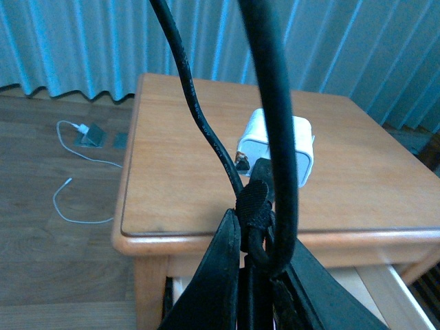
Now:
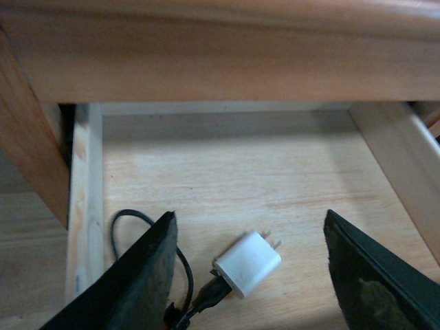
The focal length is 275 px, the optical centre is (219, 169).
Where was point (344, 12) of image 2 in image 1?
[322, 244]
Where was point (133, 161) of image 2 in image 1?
hidden
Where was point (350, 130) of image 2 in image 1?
[350, 271]
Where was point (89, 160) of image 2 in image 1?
hidden
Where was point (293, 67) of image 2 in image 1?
hidden
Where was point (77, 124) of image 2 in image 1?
[175, 281]
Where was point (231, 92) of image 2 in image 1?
hidden
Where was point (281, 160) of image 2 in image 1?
hidden
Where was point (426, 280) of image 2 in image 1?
on the gripper
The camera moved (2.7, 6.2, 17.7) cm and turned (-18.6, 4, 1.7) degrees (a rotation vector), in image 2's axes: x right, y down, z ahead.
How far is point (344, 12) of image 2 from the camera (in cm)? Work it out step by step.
Same point in image 1: (322, 244)
Lens distortion: small
Corrected for the turn = (322, 244) rotated by (18.6, -4, -1.7) degrees = (298, 150)
Shift in y = 150 − 12 = 138 px
Pixels from centre = 150 − 169 = -19 px
Depth = (focal length × move down − pixels from centre × move ahead) ÷ shift = (275 × 6.2 − (-19) × 17.7) ÷ 138 = (1705 − (-336.3)) ÷ 138 = 2041.3 ÷ 138 = 14.8 cm
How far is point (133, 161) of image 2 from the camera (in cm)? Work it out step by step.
Same point in image 1: hidden, so can't triangulate
Depth ≈ 28.7 cm
